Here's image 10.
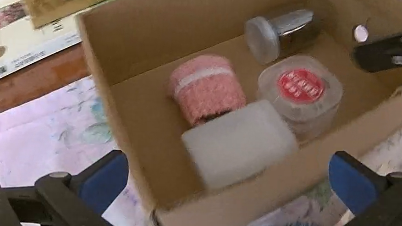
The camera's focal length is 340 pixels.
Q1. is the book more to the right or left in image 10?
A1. left

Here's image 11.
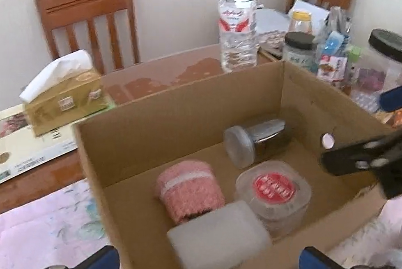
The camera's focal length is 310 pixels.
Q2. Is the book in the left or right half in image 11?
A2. left

